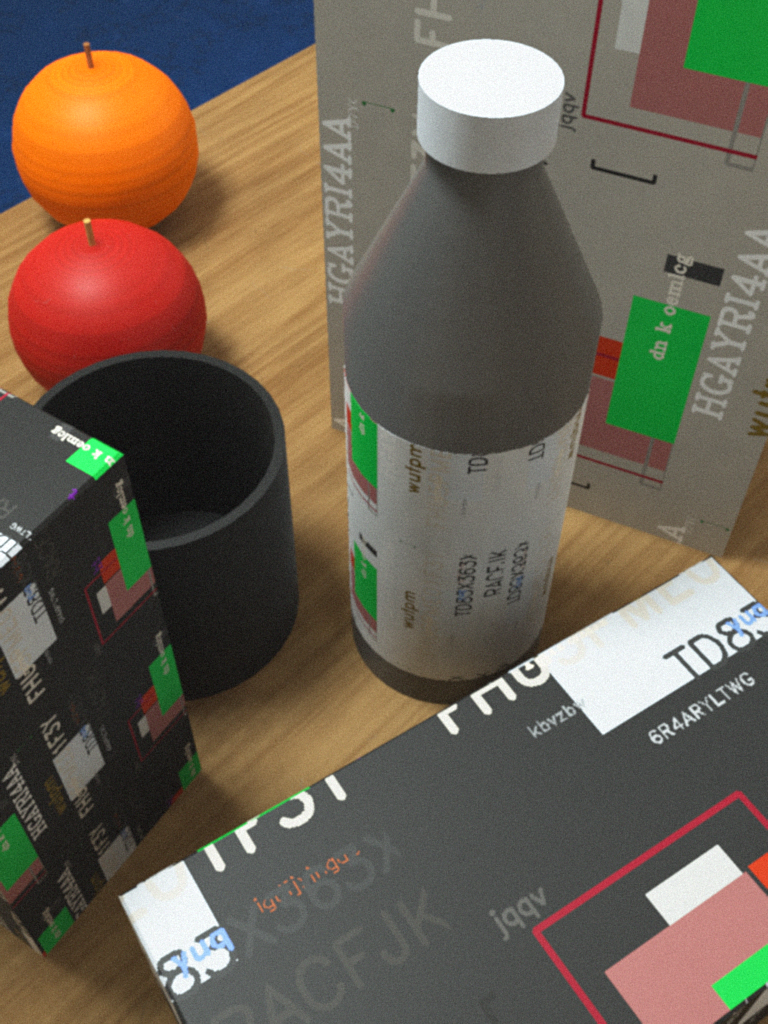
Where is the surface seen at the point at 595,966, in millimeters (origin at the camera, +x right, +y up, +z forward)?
(47, -102, 261)

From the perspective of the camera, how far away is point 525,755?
0.294 meters

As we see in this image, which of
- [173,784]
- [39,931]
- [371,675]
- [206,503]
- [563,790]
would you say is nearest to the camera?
[563,790]

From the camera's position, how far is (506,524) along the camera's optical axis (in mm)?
306

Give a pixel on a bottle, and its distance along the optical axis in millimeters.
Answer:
(466, 382), 266 millimeters

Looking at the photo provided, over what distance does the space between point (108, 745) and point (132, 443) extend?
0.121m

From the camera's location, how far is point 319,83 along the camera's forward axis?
0.339m

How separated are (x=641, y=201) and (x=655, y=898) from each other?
7.21 inches

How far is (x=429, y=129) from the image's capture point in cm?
24.1

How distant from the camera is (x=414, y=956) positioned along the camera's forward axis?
262 mm

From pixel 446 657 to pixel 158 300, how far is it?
0.548 feet

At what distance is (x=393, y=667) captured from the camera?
0.368 m

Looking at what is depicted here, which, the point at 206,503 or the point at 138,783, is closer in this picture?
the point at 138,783

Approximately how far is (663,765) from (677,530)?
0.447 feet

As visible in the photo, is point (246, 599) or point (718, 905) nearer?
point (718, 905)

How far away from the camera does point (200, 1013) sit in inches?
10.00

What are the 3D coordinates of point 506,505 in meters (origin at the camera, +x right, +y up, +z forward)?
(0.031, 0.002, 0.300)

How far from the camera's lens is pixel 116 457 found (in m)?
0.247
